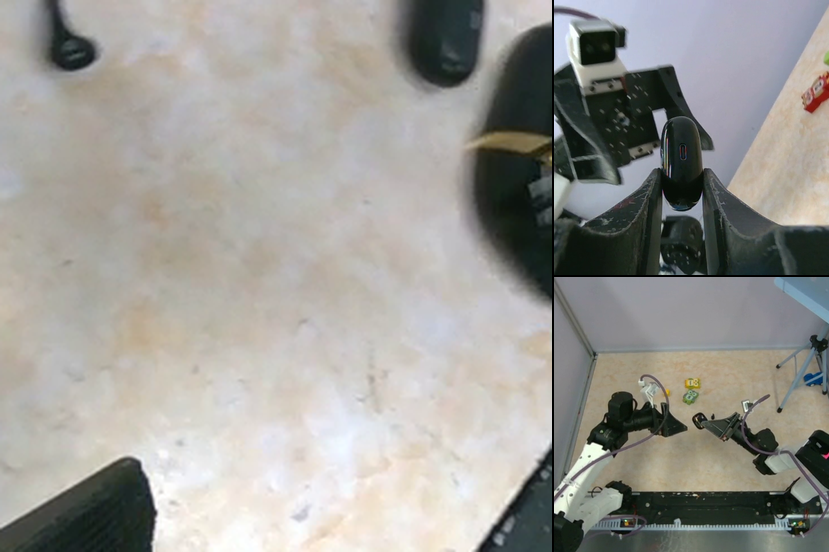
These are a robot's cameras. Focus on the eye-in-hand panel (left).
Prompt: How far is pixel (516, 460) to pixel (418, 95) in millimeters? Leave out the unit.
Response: 186

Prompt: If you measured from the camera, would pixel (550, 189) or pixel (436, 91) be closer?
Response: pixel (550, 189)

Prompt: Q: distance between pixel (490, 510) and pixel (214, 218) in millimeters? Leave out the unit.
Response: 188

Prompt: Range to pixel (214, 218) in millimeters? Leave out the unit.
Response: 400

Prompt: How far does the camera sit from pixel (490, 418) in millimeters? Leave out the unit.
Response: 458

